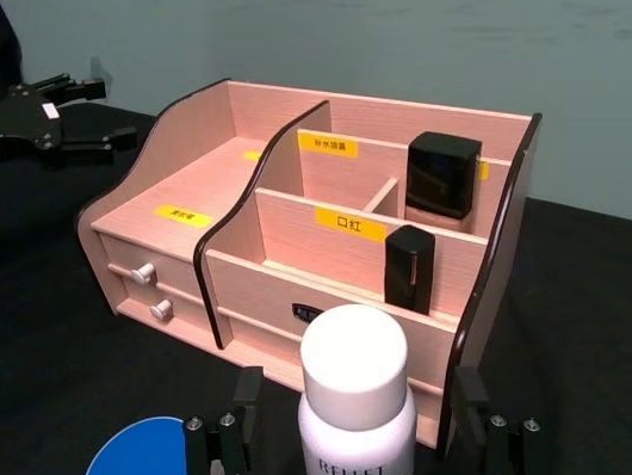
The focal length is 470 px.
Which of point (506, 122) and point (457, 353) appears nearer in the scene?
point (457, 353)

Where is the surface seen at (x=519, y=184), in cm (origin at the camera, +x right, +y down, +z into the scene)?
(12.3, -3.2, 27.8)

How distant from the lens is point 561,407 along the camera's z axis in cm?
28.4

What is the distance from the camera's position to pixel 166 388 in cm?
32.3

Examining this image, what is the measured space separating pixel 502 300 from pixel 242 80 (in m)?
0.457

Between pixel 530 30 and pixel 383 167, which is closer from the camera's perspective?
pixel 383 167

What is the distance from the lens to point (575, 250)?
1.324 ft

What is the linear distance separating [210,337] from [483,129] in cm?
25.0

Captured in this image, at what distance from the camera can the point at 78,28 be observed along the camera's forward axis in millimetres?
783

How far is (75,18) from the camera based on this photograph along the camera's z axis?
30.47 inches

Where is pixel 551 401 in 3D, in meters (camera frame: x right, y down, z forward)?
(0.148, 0.103, 0.288)

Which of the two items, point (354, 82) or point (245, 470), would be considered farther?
point (354, 82)

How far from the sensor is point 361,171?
1.128ft

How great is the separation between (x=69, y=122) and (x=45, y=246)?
390 mm

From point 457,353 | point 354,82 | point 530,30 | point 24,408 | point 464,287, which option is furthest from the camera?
point 354,82

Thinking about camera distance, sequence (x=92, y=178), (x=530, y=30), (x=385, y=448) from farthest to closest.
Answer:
(x=92, y=178)
(x=530, y=30)
(x=385, y=448)

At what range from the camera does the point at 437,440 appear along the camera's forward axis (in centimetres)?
26.1

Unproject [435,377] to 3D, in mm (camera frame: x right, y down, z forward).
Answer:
(64, 74, 246)

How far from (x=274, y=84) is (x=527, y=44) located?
12.42 inches

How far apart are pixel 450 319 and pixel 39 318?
325mm

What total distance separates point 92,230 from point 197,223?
0.081 m

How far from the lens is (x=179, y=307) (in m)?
0.354

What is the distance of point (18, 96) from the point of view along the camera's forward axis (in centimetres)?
40.2
